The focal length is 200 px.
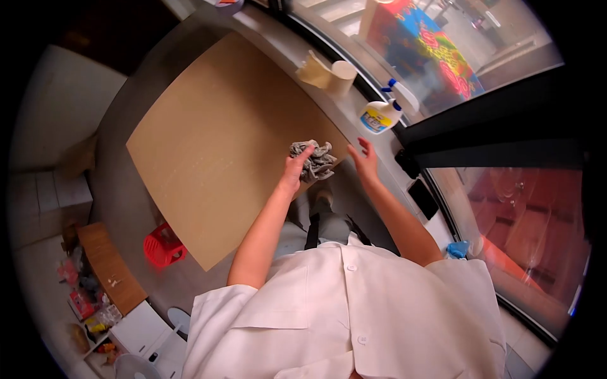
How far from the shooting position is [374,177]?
1.408ft

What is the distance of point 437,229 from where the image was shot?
0.611 metres

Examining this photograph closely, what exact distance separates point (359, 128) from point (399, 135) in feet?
0.479

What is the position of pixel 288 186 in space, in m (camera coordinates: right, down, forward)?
(-0.027, -0.020, 0.434)

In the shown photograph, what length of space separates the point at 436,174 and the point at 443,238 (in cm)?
25.9

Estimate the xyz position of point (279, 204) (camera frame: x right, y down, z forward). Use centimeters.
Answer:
(-4.4, 1.8, 41.4)

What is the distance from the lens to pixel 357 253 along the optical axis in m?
0.268

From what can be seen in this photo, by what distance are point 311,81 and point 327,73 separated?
0.229ft

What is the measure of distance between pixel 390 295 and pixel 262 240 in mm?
249

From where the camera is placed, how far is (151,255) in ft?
3.521

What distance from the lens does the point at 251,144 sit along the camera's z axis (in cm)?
76.1

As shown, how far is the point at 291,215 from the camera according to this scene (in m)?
1.284

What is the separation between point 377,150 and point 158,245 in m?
1.403

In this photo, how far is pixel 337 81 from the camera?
50.0 cm

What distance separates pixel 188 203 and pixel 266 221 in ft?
2.052

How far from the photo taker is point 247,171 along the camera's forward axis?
2.569ft

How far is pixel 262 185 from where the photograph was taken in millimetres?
795

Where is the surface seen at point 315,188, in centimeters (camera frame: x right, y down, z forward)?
(10.3, -5.3, 136.1)
